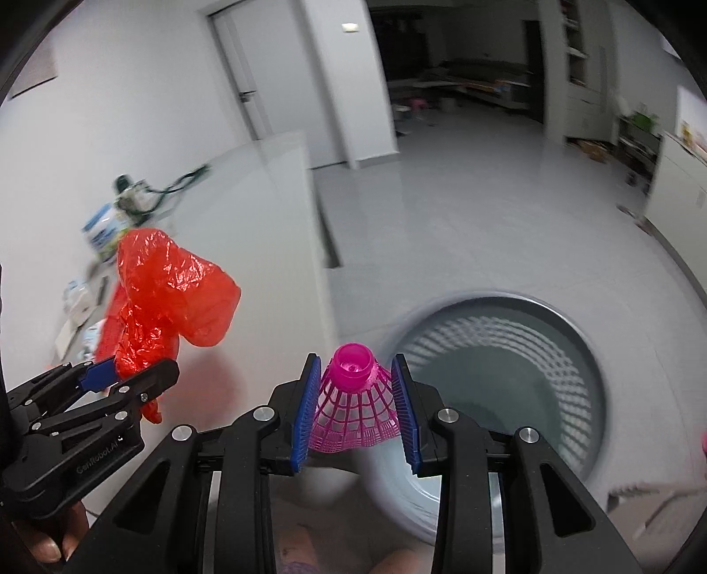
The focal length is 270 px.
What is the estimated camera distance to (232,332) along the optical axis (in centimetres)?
28.7

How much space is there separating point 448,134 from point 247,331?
323.5cm

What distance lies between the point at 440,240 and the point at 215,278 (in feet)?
4.66

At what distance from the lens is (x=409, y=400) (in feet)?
0.29

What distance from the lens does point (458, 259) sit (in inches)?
51.19

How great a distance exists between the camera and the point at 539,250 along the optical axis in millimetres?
1215

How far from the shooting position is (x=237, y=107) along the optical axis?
1.77m

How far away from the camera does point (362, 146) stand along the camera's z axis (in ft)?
7.04

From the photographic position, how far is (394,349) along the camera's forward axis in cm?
27.0

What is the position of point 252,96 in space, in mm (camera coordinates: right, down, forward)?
(-932, -1859, 1820)

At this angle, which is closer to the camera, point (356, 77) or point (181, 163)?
point (181, 163)

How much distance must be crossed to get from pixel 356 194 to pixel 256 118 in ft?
4.25

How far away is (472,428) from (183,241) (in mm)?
600

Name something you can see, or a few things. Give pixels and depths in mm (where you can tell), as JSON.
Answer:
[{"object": "pink plastic shuttlecock", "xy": [353, 397], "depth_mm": 122}, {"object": "grey mesh wastebasket", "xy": [499, 375]}]

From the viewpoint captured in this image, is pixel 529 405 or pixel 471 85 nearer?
pixel 529 405

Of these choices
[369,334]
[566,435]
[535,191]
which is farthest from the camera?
[535,191]

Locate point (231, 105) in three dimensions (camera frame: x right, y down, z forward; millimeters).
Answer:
(-1050, -1670, 1688)

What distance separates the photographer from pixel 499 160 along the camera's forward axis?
1967 millimetres
